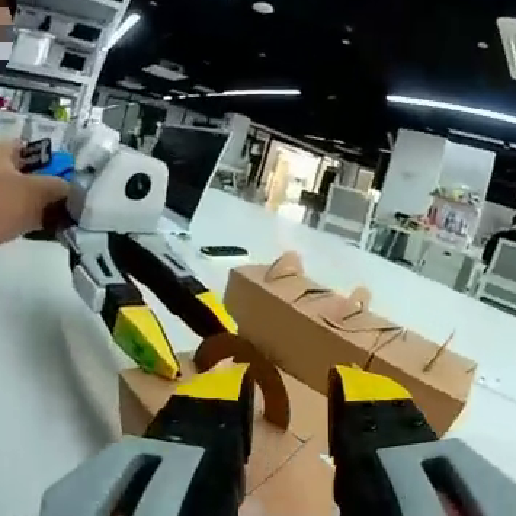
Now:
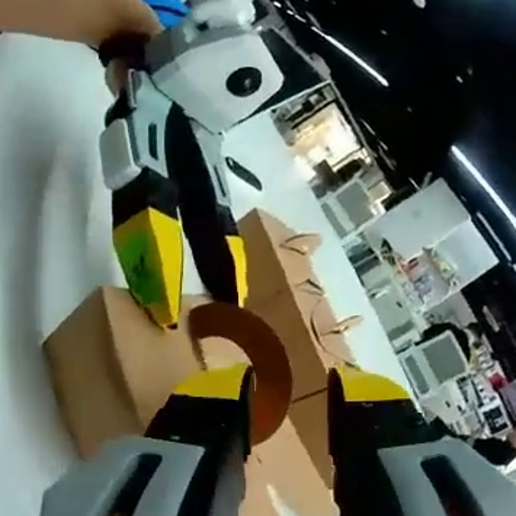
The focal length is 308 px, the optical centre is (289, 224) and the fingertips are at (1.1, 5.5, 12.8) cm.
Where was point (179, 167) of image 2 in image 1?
[134, 270]
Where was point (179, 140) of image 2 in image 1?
[125, 253]
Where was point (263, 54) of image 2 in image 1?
[138, 158]
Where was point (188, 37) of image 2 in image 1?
[83, 183]
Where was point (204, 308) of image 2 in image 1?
[198, 352]
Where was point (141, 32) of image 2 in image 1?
[61, 197]
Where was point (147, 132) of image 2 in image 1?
[97, 263]
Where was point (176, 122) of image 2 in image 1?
[118, 243]
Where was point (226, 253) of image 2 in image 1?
[205, 310]
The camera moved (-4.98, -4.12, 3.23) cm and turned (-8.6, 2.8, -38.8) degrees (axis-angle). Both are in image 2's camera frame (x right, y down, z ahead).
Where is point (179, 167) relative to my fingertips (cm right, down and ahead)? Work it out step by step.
Match in image 1: (134, 270)
Lens distortion: too large to triangulate
Estimated depth: about 19.2 cm
Right of the camera: about -7.3 cm
Down from the camera: about -3.8 cm
Offset = (right, down, depth) - fingertips = (-7.3, -3.8, 19.2) - (1.1, 5.5, 12.8) = (-8.4, -9.3, 6.4) cm
Is that point where the fingertips would close? no
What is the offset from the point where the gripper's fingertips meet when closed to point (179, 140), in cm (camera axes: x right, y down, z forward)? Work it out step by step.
Match in image 1: (125, 253)
Lens distortion: too large to triangulate
Estimated depth: about 18.7 cm
Right of the camera: about -7.2 cm
Down from the camera: about -5.5 cm
Offset = (right, down, depth) - fingertips = (-7.2, -5.5, 18.7) - (1.1, 5.5, 12.8) = (-8.3, -11.0, 5.9) cm
Is that point where the fingertips would close? no
